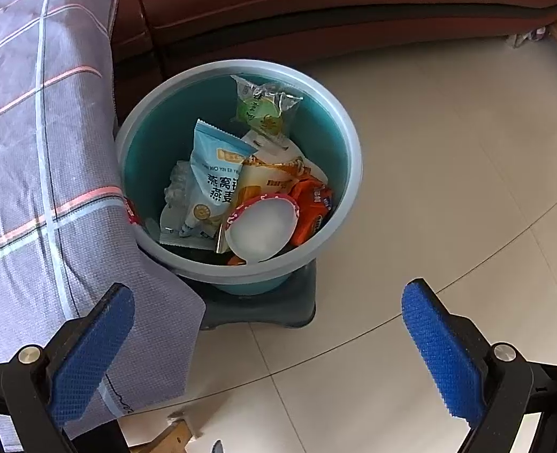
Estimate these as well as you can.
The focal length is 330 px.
**Answer this for the image: the surface at (425, 235) closer to the camera than the surface at (30, 303)? Return a boolean.**
false

**Depth reading at the surface at (260, 344)? Reply in plain English.**
The surface at (260, 344) is at a depth of 63.9 centimetres.

**Tell me the distance from the viewpoint to the surface at (80, 52). Reply in plain English.**
In this image, the depth of the surface at (80, 52) is roughly 25.4 centimetres.

**What's the z-distance of the surface at (459, 305) from the camera? Reply in plain English.**
The camera is separated from the surface at (459, 305) by 67.1 centimetres.

**How much is the distance from the surface at (80, 52) to the surface at (319, 446)? Reply in plain English.**
Measured point to point, the surface at (80, 52) and the surface at (319, 446) are 75.4 centimetres apart.

**What distance is there between the surface at (459, 305) and the surface at (260, 344)? Reply in plain English.**
The real-world distance between the surface at (459, 305) and the surface at (260, 344) is approximately 45.8 centimetres.

**Does the surface at (314, 293) lie beyond 33 centimetres of the camera? Return a boolean.**
true

